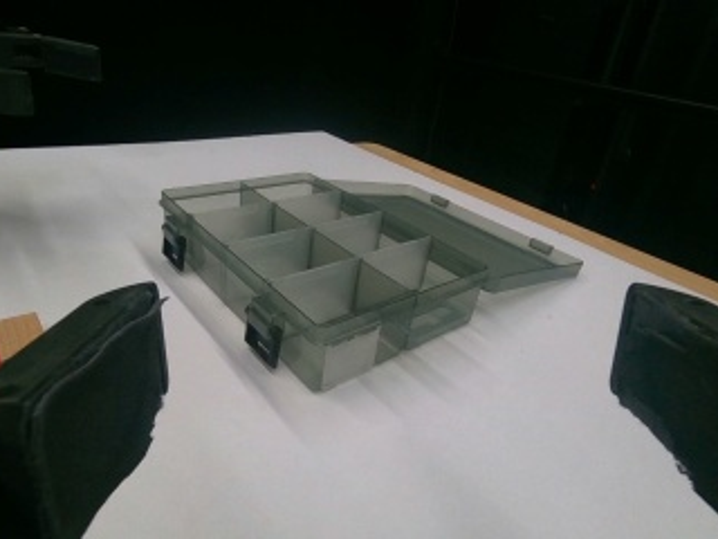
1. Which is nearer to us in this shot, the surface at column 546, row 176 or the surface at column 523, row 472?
surface at column 523, row 472
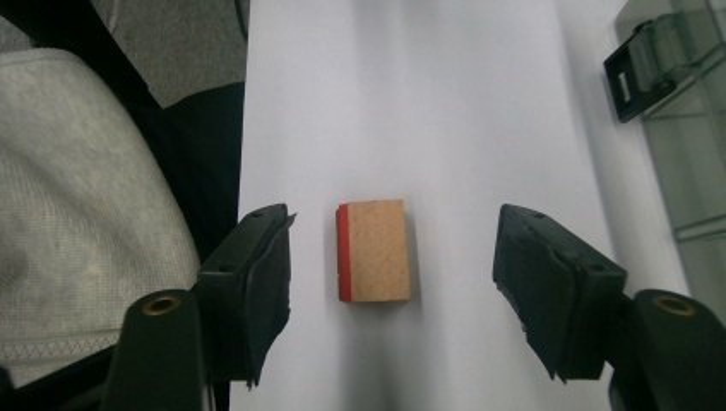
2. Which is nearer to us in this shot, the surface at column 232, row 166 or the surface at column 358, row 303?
surface at column 358, row 303
